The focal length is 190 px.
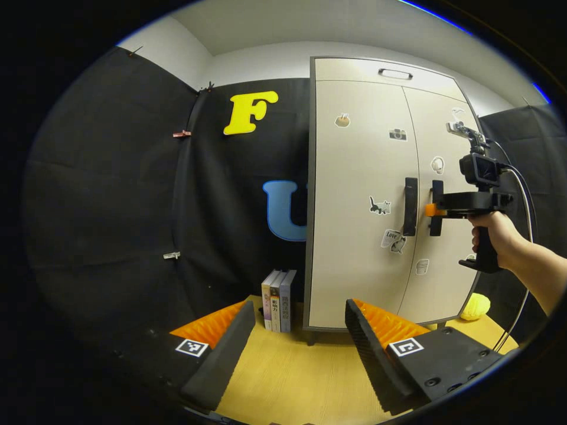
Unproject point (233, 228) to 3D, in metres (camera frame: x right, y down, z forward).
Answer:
(-0.259, 0.093, 0.937)

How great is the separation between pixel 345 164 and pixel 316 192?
104mm

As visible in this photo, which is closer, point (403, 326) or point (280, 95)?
point (403, 326)

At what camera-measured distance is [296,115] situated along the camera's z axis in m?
0.860

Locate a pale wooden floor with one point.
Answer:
[295,378]

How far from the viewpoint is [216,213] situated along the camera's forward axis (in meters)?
0.931

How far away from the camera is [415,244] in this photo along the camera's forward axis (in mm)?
376

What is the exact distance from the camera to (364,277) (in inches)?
16.47

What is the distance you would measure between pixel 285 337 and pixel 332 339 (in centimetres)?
18.0

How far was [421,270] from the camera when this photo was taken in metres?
0.371

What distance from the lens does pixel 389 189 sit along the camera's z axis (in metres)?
0.392

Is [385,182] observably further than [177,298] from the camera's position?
No

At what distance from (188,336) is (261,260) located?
0.883 meters

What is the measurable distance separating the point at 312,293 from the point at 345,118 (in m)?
0.531

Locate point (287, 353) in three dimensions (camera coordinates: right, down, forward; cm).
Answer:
(0.1, 55.8, 48.6)

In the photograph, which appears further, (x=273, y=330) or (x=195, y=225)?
(x=195, y=225)

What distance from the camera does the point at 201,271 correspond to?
962mm

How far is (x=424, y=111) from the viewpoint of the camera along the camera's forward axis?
1.134 feet
